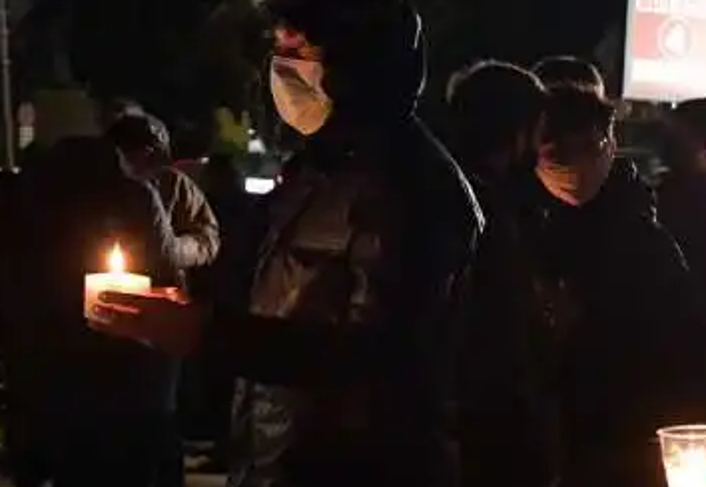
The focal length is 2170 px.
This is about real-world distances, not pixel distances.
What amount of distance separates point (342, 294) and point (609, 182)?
1.63 m

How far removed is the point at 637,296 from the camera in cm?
529

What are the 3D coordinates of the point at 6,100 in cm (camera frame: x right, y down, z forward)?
(-211, -87, 1334)

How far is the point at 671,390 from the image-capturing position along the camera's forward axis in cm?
535

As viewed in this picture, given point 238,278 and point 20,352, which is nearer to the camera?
point 238,278

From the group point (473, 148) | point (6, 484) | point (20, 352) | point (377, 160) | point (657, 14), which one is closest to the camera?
point (377, 160)

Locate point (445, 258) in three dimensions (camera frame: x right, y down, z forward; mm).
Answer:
(170, 27, 3973)

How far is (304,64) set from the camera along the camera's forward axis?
4.11m

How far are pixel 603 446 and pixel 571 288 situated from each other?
0.42 meters

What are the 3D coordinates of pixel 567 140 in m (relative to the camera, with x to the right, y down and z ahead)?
(0.52, -0.25, 5.29)

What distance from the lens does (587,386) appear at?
17.4 ft

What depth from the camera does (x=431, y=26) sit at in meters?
37.2

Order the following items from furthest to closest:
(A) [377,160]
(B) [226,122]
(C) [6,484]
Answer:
(B) [226,122], (C) [6,484], (A) [377,160]

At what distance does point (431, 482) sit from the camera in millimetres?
4019

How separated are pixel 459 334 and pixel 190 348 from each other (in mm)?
614

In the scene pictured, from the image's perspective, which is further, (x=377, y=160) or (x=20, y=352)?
(x=20, y=352)

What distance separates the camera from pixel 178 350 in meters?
3.82

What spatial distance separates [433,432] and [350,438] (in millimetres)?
188

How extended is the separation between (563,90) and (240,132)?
2063 centimetres

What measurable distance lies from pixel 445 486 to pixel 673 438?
0.85m

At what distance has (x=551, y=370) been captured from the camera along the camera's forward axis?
5.11 metres

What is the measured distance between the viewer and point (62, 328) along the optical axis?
7.99m

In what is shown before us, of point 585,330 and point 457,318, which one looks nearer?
point 457,318
